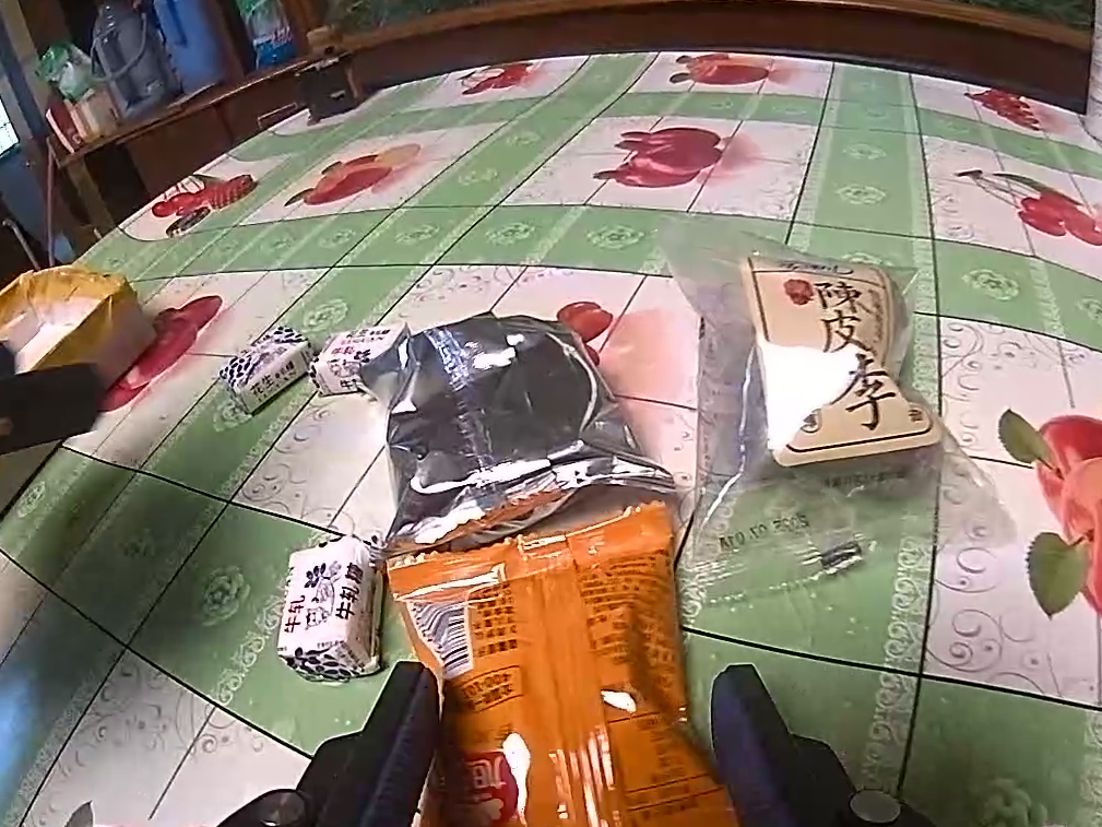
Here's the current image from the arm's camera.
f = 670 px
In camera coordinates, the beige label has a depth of fourteen centimetres.
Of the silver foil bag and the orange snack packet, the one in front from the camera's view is the orange snack packet.
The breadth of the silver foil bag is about six centimetres.
